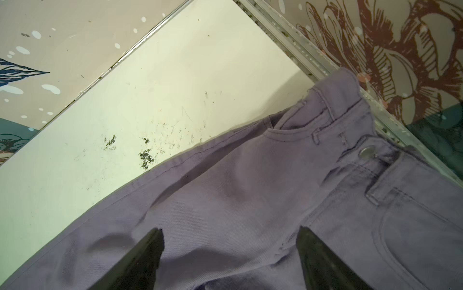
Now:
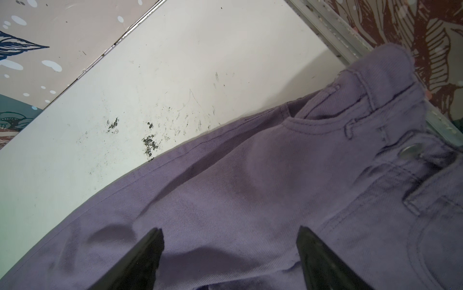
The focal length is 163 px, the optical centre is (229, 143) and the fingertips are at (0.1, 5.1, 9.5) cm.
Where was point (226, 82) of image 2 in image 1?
[215, 99]
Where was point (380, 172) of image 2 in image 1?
[346, 171]
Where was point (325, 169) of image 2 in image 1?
[300, 170]
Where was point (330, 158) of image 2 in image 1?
[303, 161]
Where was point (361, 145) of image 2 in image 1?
[327, 149]
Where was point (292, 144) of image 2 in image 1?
[271, 151]
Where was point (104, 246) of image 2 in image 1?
[104, 254]
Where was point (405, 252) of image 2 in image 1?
[371, 239]
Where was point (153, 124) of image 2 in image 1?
[149, 139]
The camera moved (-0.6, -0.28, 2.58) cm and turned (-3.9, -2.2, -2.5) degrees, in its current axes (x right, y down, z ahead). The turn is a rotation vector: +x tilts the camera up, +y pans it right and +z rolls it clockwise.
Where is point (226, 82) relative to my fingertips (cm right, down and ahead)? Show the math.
Match in image 1: (215, 99)
Lens distortion: small
With the camera's turn undone = (215, 99) rotated by (3.9, 2.2, 2.5) degrees = (223, 87)
Parallax in y = 87 - 82 = 5 px, too small to triangulate
Depth ≈ 23.8 cm
Right of the camera ≈ -0.5 cm
Down from the camera ≈ -8.3 cm
From the fingertips = (right, down, depth) - fingertips = (-0.5, -8.3, 23.8) - (0.1, 5.1, 9.5) = (-0.6, -13.4, 14.3) cm
Between the fingers? no
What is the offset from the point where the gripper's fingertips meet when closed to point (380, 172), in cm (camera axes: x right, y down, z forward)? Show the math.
Match in image 1: (346, 171)
Lens distortion: small
With the camera's turn undone = (346, 171) rotated by (3.9, 2.2, 2.5) degrees = (353, 166)
Parallax in x = 353 - 380 = -27 px
Pixels from centre = 353 - 229 = 124 px
Depth = (focal length · move right - pixels from centre · move ahead) / parallax = (163 · (-0.6) - 124 · 2.58) / (-27) = (-97.8 - 319.92) / (-27) = -417.72 / (-27) = 15.5 cm
Right of the camera ≈ 14.4 cm
Down from the camera ≈ 2.6 cm
From the fingertips = (right, down, depth) - fingertips = (14.4, 2.6, 15.5) - (0.1, 5.1, 9.5) = (14.3, -2.5, 6.0) cm
Between the fingers? no
